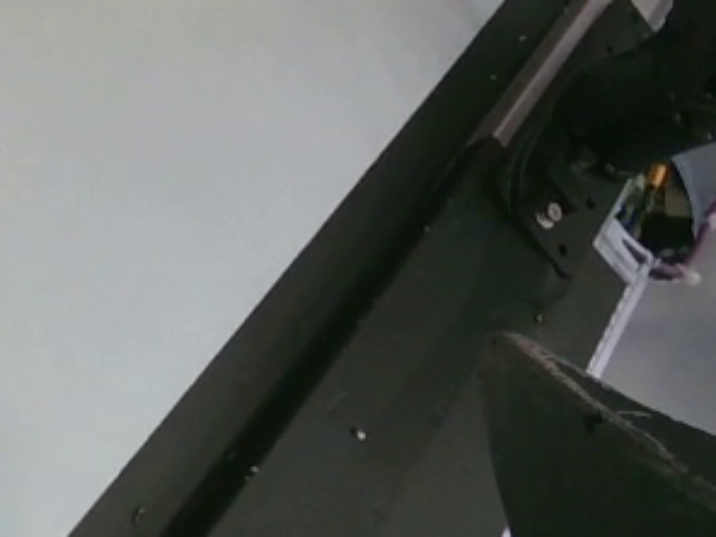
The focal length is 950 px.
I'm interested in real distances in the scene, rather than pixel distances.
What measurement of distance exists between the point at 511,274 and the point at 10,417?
27.1 centimetres

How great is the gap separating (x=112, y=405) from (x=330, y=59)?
0.208m

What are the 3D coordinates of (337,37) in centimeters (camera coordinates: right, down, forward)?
(-1.1, -11.5, 47.3)

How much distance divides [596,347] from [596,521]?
1.416 feet

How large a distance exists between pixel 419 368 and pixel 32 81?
0.218 meters

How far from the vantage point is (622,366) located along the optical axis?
1.772ft

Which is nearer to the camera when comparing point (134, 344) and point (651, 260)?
point (134, 344)

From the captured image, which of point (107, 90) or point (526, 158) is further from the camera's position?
point (526, 158)

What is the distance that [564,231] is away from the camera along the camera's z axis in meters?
0.528

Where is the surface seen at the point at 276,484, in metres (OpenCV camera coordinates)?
(-0.034, 0.089, 0.390)

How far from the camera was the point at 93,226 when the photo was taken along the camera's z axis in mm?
367

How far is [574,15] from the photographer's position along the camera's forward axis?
0.596 m

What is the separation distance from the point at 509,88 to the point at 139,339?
0.280 m

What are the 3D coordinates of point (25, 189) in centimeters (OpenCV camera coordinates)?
(-12.9, -3.0, 35.2)

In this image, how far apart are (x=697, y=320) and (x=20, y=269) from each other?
410 mm

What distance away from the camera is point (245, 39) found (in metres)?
0.437

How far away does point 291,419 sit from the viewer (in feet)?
1.318

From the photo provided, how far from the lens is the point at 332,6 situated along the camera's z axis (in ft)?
1.564

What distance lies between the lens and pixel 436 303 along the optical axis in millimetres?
467

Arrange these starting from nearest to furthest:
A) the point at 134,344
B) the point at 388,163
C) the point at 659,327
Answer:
the point at 134,344
the point at 388,163
the point at 659,327

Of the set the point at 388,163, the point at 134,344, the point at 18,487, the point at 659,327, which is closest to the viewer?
the point at 18,487

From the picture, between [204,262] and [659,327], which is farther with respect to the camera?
[659,327]

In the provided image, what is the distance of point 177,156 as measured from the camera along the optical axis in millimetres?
399
